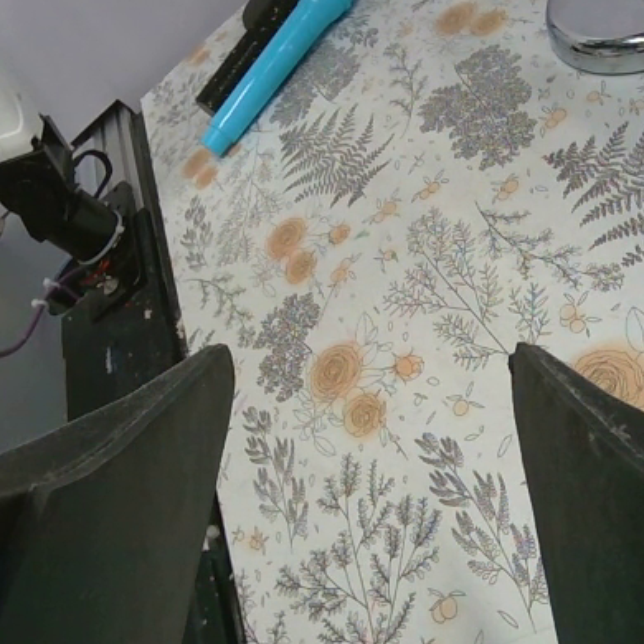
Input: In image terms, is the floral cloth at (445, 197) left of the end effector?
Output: Nope.
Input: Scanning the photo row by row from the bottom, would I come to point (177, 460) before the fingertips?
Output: Yep.
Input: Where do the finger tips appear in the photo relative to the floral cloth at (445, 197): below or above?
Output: Below.
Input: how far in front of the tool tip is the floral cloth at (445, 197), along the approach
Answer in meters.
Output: Approx. 0.247 m.
